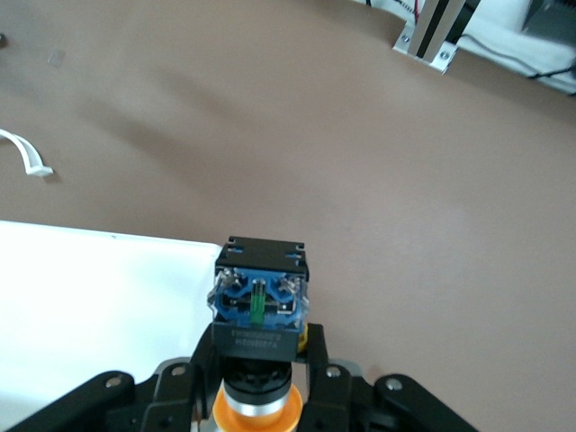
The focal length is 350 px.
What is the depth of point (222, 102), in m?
0.530
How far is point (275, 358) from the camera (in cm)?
13.2
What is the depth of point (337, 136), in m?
0.502
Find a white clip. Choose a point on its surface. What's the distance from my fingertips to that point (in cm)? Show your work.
Where the fingertips would meet: pixel (267, 344), depth ≈ 16.4 cm
White clip: pixel (32, 161), depth ≈ 54.2 cm
Ahead = object depth - fingertip depth = 54.2 - 16.4 = 37.8 cm
Right of the fingertips ≈ -39.4 cm
Down from the fingertips ≈ -14.8 cm
Straight-line distance = sqrt(ahead^2 + right^2 + down^2) = sqrt(37.8^2 + (-39.4)^2 + (-14.8)^2) = 56.6 cm
